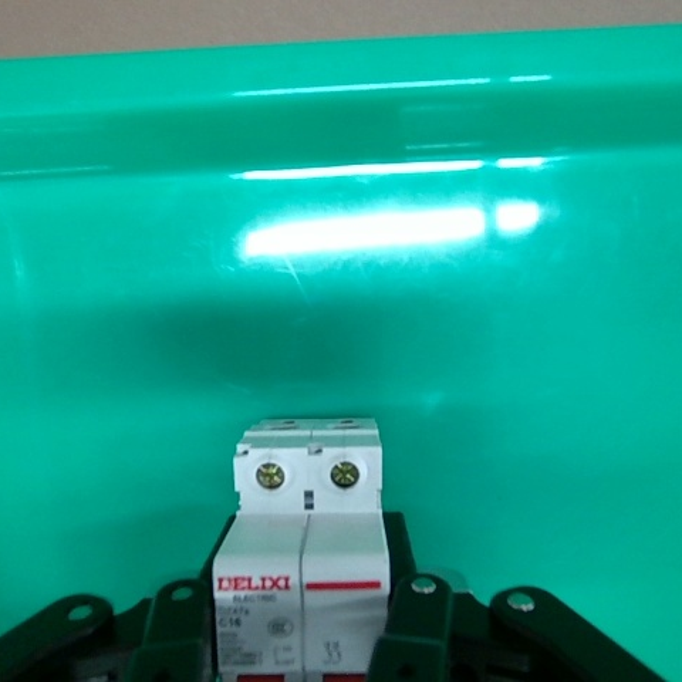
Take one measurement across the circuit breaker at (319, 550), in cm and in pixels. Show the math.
Actual span ≈ 3.6 cm
Endpoints: (219, 550), (387, 550)
Span in pixels = 387 - 219 = 168 px
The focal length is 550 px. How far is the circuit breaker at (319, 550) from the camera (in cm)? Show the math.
Depth = focal length · actual span / span in pixels = 550 · 3.6 / 168 = 11.8 cm
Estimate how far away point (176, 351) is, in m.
0.170
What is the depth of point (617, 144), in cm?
16.5
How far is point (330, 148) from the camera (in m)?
0.161
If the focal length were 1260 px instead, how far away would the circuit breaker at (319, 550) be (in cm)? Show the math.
Depth = focal length · actual span / span in pixels = 1260 · 3.6 / 168 = 27.0 cm
